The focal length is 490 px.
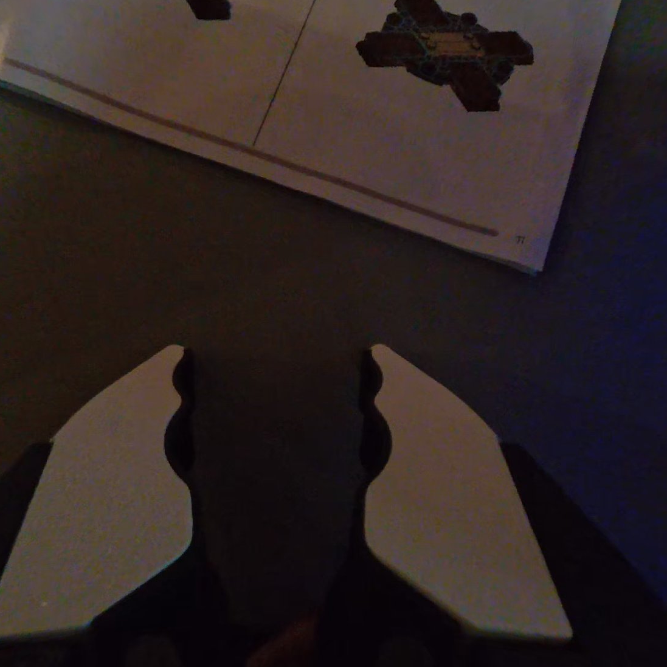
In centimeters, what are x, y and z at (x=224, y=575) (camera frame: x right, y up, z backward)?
(-3.0, -6.7, -12.5)

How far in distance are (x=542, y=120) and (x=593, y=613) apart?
155 millimetres

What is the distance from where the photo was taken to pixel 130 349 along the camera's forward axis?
0.139 metres

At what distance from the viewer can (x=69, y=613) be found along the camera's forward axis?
56 mm

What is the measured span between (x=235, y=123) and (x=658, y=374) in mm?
150

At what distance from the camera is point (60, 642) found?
53 millimetres

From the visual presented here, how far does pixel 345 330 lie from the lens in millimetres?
148

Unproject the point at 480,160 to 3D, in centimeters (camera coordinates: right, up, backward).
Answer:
(4.5, 5.3, -16.8)

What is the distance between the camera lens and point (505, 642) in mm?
59

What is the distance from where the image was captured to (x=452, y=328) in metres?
0.152

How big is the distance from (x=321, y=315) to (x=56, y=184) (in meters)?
0.092

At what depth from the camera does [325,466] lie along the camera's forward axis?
13.6 centimetres

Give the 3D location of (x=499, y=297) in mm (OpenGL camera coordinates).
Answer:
(49, 10, -157)

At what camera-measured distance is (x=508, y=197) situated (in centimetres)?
16.5

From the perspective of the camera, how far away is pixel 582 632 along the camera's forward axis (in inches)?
2.42
